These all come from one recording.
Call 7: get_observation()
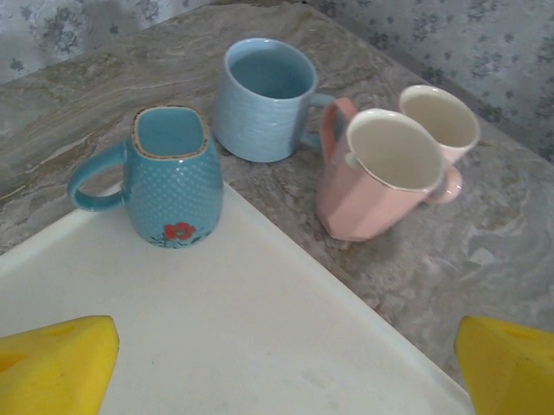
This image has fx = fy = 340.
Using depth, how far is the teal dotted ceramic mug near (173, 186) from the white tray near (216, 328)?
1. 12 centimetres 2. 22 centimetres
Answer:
1.
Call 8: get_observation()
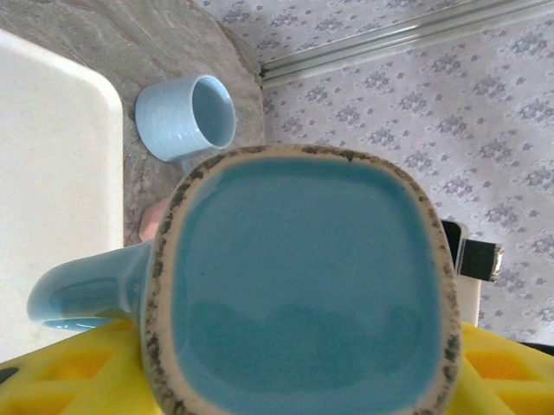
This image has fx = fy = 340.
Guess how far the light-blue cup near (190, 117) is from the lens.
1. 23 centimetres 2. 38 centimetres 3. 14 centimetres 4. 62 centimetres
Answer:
2.
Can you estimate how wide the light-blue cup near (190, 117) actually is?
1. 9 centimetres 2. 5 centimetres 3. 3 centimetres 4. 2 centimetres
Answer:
1.
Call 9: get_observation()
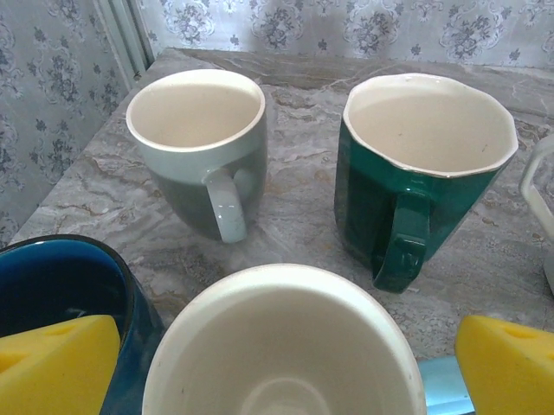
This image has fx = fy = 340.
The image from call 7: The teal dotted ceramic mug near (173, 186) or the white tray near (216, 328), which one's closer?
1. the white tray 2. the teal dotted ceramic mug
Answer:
2.
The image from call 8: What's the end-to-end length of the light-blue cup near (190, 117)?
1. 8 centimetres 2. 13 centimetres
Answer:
2.
